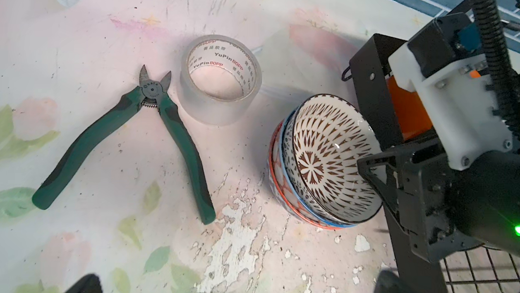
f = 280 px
Question: How far away from the fingertips is the top bowl seen at column 333, row 134 (cm)?
Answer: about 23.6 centimeters

Question: How far does the hand have to reach forward to get level with the tape roll (cm)?
Answer: about 29.5 centimeters

Question: to reach the tape roll do the jaws go right?
Answer: no

